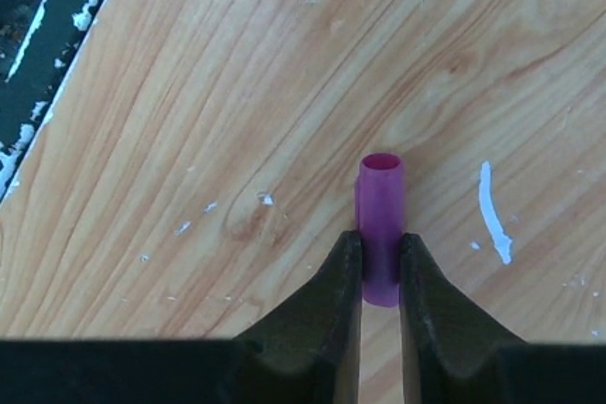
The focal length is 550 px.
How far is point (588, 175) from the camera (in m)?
0.145
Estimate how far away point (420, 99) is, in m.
0.135
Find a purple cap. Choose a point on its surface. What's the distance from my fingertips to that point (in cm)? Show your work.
Where the fingertips would meet: pixel (362, 241), depth ≈ 14.9 cm
Purple cap: pixel (379, 183), depth ≈ 13.3 cm
Ahead = object depth - fingertip depth = 13.3 - 14.9 = -1.6 cm
Right of the fingertips ≈ 0.5 cm
Down from the fingertips ≈ -1.6 cm
Straight-line distance = √(ahead² + right² + down²) = √((-1.6)² + 0.5² + (-1.6)²) = 2.3 cm
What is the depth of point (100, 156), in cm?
14.2
